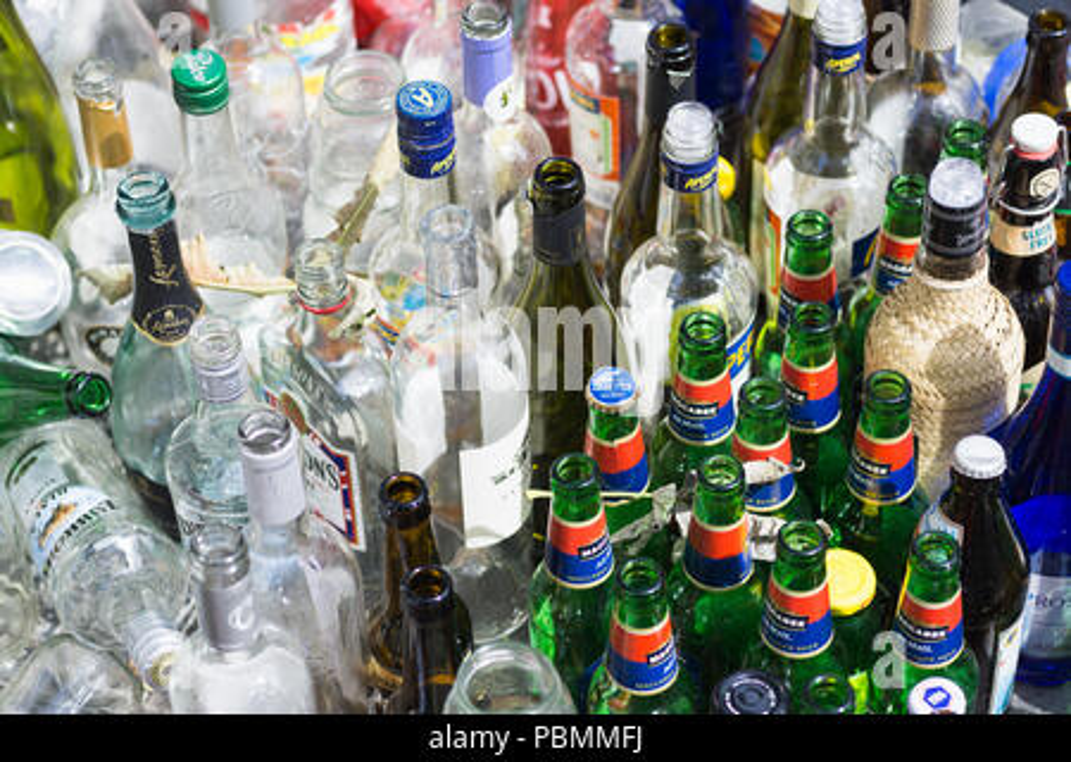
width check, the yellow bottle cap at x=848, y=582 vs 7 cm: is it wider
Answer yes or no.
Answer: No.
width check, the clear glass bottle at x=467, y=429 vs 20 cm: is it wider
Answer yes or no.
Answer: No.
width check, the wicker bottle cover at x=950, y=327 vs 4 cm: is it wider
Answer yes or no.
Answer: Yes.
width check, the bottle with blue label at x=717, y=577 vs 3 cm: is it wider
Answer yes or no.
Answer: Yes.
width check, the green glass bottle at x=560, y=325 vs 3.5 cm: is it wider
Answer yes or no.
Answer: Yes.
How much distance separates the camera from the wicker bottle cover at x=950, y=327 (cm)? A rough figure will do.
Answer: Depth: 136 cm.
